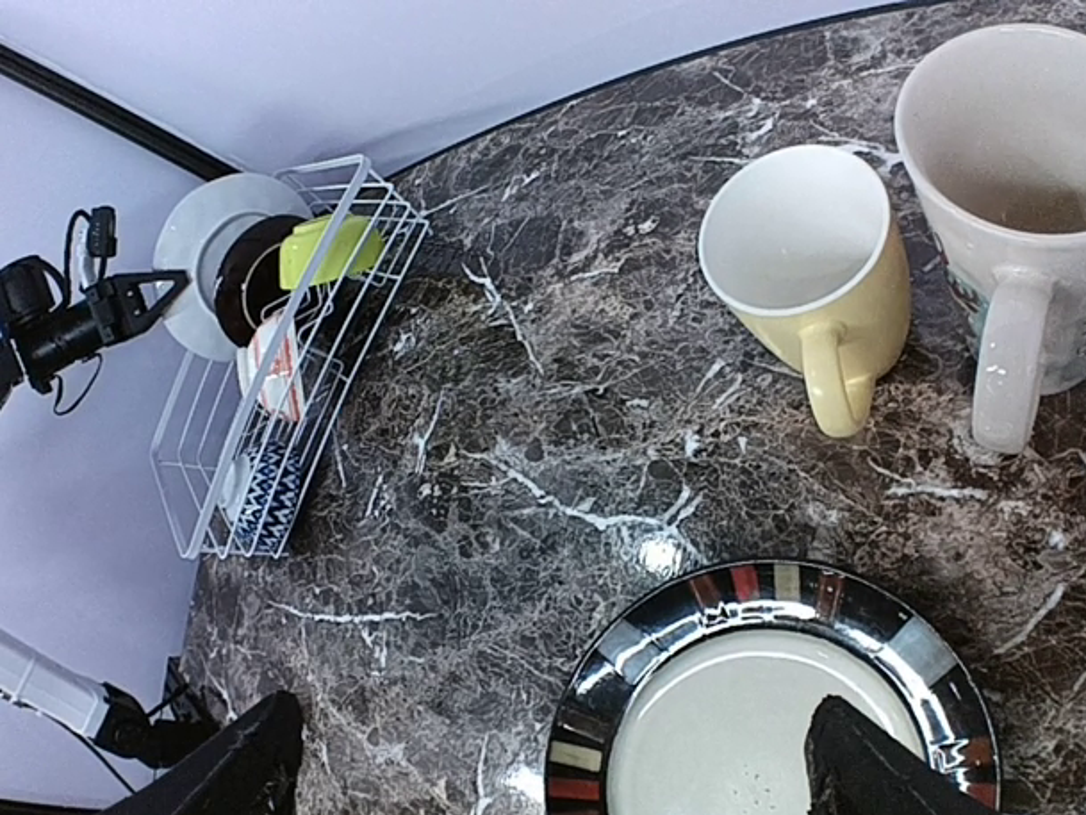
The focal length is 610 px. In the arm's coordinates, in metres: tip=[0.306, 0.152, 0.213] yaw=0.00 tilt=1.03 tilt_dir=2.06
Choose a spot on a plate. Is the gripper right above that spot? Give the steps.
Plate: pixel (674, 749)
Where the gripper would land: (827, 687)
Offset right in the image ≈ -0.078 m
Offset up in the image ≈ -0.027 m
Image right, in the arm's axes = (cos(yaw), sin(yaw)) = (cos(0.00), sin(0.00)) = (1.000, 0.000)
Image up, in the arm's axes = (-sin(yaw), cos(yaw)) = (0.000, 1.000)
Move = offset right × image right + offset up × image up = -0.078 × (1.000, 0.000) + (-0.027) × (0.000, 1.000) = (-0.078, -0.027) m
Goal = tip + move = (0.306, 0.152) + (-0.078, -0.027) = (0.228, 0.125) m
Length of the move = √((-0.078)² + (-0.027)²) = 0.083 m
Lined up (within 0.02 m)? 0.083 ≥ 0.02, so no
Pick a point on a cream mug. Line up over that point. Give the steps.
Cream mug: pixel (798, 241)
Where the gripper would land: (827, 687)
Offset right in the image ≈ 0.031 m (measured in the arm's xy plane; from this camera angle, the point appears left of the landing spot)
Offset up in the image ≈ 0.184 m
Image right, in the arm's axes = (cos(yaw), sin(yaw)) = (cos(0.00), sin(0.00)) = (1.000, 0.000)
Image up, in the arm's axes = (-sin(yaw), cos(yaw)) = (0.000, 1.000)
Move = offset right × image right + offset up × image up = 0.031 × (1.000, 0.000) + 0.184 × (0.000, 1.000) = (0.031, 0.184) m
Goal = tip + move = (0.306, 0.152) + (0.031, 0.184) = (0.337, 0.336) m
Length of the move = √(0.031² + 0.184²) = 0.187 m
Lined up before the move (within 0.02 m)? 0.187 ≥ 0.02, so no
